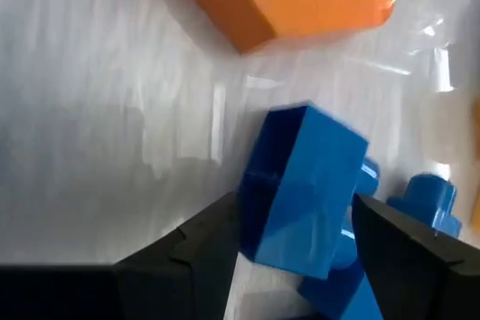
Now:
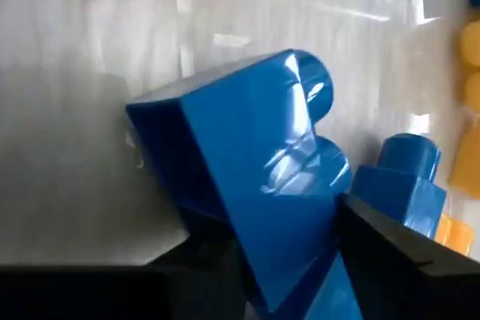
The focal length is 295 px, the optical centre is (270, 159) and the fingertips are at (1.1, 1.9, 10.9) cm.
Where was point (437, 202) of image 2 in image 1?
[455, 230]
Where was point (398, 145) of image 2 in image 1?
[420, 182]
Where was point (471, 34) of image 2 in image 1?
out of view
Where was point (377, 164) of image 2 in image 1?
[403, 198]
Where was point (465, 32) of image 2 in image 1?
out of view
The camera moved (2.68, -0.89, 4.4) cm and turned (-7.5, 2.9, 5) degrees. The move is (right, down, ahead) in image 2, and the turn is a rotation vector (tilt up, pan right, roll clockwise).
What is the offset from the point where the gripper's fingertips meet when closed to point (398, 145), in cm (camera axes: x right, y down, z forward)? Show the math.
In image 1: (420, 182)
Lens distortion: small, but the parallax is too slight for a reliable depth
Estimated depth: about 14.4 cm
Right of the camera = (x - centre x) * depth / focal length = (398 - 270) * 14.4 / 295 = 6.2 cm
Down from the camera = (y - centre y) * depth / focal length = (145 - 159) * 14.4 / 295 = -0.7 cm
Offset = (right, down, depth) - fingertips = (6.2, -0.7, 14.4) - (1.1, 1.9, 10.9) = (5.1, -2.6, 3.5) cm
If I closed now, would that point be between the fingertips? no
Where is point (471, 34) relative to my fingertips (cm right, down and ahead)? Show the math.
In image 1: out of view, so can't triangulate
Estimated depth: about 17.7 cm
Right of the camera: about 12.2 cm
Down from the camera: about -7.6 cm
Offset = (right, down, depth) - fingertips = (12.2, -7.6, 17.7) - (1.1, 1.9, 10.9) = (11.1, -9.5, 6.8) cm
If I closed now, would that point be between the fingertips? no
